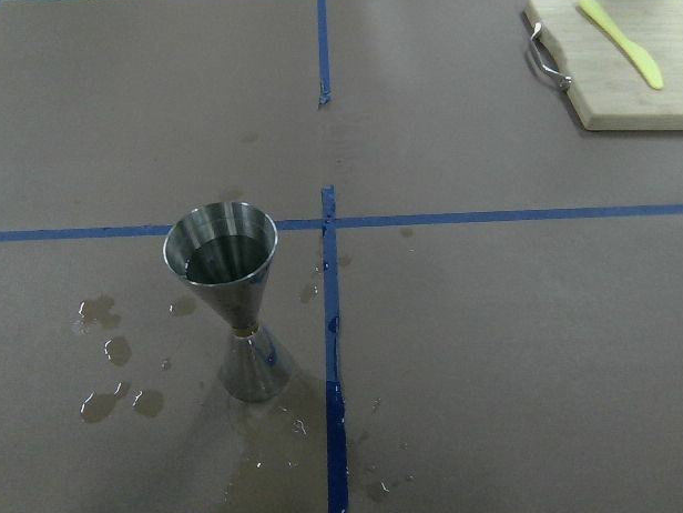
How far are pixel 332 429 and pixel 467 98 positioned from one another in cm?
34.2

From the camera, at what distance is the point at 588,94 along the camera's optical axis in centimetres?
45.9

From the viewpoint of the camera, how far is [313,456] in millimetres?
276

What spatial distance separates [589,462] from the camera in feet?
0.892

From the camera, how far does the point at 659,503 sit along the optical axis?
0.258 m

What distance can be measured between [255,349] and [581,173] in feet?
0.991

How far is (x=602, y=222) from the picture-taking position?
38.3 cm

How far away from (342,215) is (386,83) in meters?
0.186

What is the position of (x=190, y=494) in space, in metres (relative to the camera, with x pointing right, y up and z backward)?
(-0.078, -0.122, -0.265)

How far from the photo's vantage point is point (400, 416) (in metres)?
0.289

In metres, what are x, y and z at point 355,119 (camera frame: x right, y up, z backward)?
(0.013, 0.125, -0.470)

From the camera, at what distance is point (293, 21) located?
1.935ft

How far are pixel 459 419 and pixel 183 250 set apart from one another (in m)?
0.175

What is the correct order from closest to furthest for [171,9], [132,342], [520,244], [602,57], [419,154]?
[132,342] → [520,244] → [419,154] → [602,57] → [171,9]

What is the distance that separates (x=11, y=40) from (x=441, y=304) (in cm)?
56.0

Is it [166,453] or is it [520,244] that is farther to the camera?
[520,244]

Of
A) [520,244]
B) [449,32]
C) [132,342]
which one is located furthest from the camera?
[449,32]

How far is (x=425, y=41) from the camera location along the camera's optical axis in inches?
22.00

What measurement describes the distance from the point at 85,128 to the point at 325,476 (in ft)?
1.229

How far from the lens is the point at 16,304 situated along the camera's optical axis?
1.122 feet

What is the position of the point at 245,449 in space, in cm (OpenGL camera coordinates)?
(-5.2, -10.4, -27.9)

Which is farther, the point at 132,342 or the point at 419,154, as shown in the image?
the point at 419,154

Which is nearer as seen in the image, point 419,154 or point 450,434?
point 450,434
